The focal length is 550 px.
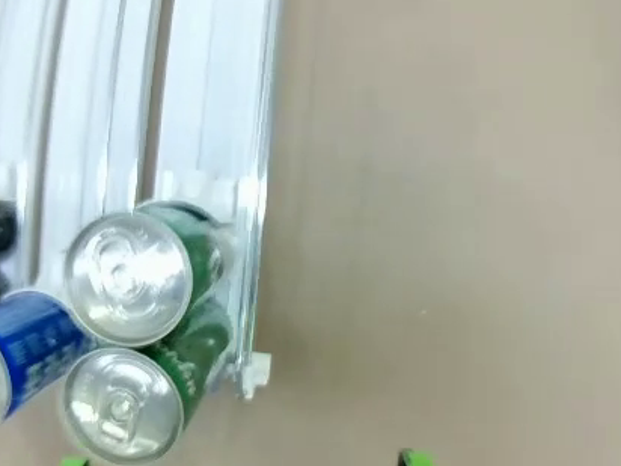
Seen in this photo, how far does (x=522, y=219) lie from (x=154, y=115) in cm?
23.8

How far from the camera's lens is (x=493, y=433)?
1.113ft

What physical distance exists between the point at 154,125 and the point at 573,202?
27.0cm

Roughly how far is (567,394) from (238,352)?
22.4cm

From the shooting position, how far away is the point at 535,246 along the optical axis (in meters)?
0.332

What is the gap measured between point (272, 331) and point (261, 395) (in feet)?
0.145

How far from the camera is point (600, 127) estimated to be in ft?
1.071

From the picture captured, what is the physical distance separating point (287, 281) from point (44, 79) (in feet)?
0.684

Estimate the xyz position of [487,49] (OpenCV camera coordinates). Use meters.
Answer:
(0.113, -0.118, 0.325)

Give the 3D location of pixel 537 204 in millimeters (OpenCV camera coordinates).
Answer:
(144, -21, 330)

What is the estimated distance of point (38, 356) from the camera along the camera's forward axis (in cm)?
22.3

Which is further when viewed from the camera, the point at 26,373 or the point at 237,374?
the point at 237,374

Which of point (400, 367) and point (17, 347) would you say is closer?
point (17, 347)

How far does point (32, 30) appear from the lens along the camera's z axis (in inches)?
12.70

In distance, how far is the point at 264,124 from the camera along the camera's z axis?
1.066 ft

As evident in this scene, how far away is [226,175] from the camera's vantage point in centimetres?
32.4

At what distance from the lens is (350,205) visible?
0.332m

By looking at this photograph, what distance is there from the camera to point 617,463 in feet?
1.115

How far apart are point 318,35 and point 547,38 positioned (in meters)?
0.150

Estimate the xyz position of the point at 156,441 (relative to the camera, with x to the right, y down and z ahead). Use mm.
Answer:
(-59, 80, 196)
